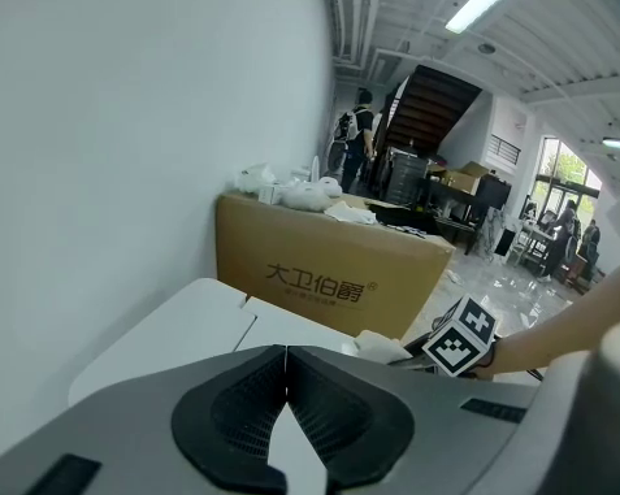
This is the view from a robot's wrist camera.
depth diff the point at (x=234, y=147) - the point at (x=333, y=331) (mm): 246
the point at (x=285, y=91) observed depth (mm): 1016
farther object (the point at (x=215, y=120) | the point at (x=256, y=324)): point at (x=215, y=120)
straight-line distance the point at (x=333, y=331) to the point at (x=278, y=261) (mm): 327
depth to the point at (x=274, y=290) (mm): 721
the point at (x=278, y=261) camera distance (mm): 669
